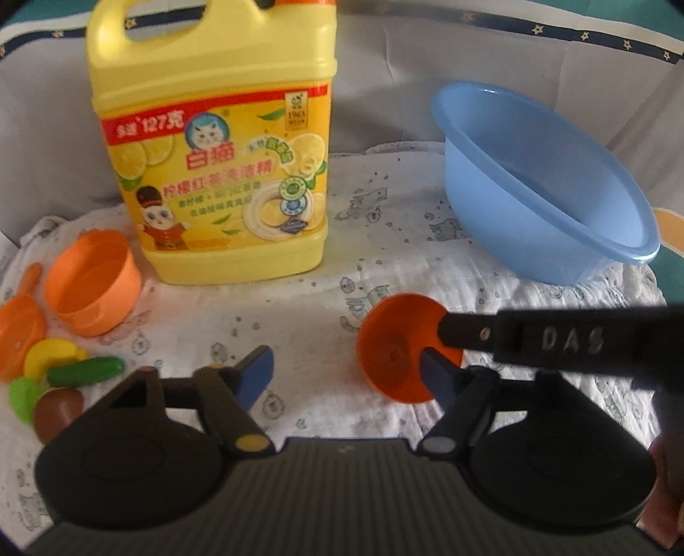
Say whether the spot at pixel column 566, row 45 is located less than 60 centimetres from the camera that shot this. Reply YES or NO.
YES

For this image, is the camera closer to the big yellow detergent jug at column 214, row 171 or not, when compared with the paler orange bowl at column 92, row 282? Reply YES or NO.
YES

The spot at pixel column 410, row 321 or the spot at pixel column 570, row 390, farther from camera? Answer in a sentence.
Depth comparison of the spot at pixel column 410, row 321 and the spot at pixel column 570, row 390: the farther is the spot at pixel column 410, row 321.

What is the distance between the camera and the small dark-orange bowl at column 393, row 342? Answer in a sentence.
Looking through the camera, the small dark-orange bowl at column 393, row 342 is about 18.6 centimetres away.

